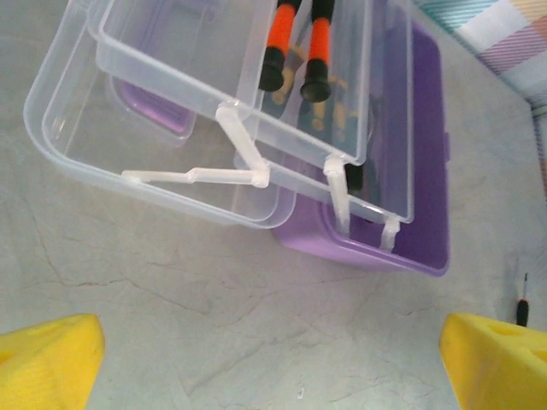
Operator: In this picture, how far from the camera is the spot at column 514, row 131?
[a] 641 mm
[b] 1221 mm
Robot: [a] 641 mm
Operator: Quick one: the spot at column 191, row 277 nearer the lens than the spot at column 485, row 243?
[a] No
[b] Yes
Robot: [b] Yes
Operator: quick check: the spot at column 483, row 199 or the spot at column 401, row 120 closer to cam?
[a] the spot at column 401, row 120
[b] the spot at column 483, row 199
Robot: [a] the spot at column 401, row 120
